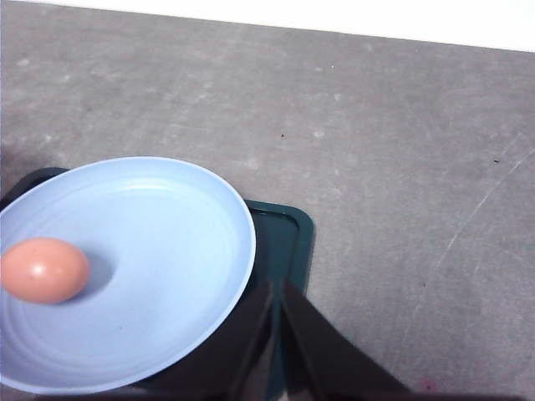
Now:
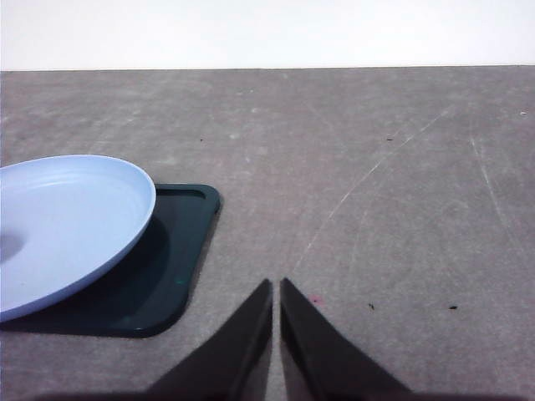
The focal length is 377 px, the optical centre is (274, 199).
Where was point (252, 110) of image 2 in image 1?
[336, 97]
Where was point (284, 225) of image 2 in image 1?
[386, 275]
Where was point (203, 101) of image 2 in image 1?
[279, 76]
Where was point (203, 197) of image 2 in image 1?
[296, 225]
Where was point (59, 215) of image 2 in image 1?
[147, 232]
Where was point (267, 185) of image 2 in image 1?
[362, 212]
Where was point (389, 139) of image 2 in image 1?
[495, 160]
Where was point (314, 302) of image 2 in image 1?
[428, 388]
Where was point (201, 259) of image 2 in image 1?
hidden
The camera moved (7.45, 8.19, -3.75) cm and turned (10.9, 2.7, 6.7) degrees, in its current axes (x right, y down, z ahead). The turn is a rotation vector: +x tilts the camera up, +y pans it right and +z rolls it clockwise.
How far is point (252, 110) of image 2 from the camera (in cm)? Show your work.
Same point in image 1: (336, 97)
Lens distortion: small
Without the rotation = (336, 97) rotated by (-10.9, -2.7, -6.7) degrees = (308, 166)
Shift in x = 308 - 252 = 56 px
Pixels from centre = 308 - 274 = 34 px
Depth = (focal length × move right - pixels from centre × move ahead) / shift = (377 × 7.45 - 34 × (-3.75)) / 56 = (2808.65 - (-127.5)) / 56 = 2936.15 / 56 = 52.4 cm
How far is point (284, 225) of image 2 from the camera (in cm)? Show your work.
Same point in image 1: (386, 275)
Lens distortion: small
Without the rotation = (386, 275) rotated by (-10.9, -2.7, -6.7) degrees = (385, 338)
Shift in y = 338 - 225 = 113 px
Pixels from centre = 338 - 199 = 139 px
Depth = (focal length × move down - pixels from centre × move ahead) / shift = (377 × 8.19 - 139 × (-3.75)) / 113 = (3087.63 - (-521.25)) / 113 = 3608.88 / 113 = 31.9 cm
